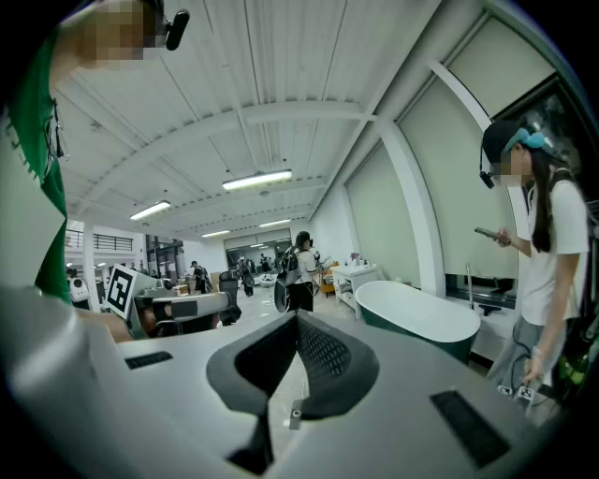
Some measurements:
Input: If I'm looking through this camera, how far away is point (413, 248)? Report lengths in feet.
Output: ~4.9 feet
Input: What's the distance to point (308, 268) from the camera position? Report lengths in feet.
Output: ~5.8 feet
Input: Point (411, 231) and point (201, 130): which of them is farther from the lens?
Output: Point (411, 231)
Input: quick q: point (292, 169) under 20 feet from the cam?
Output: Yes
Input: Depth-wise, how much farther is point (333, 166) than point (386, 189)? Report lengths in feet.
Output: ~2.6 feet
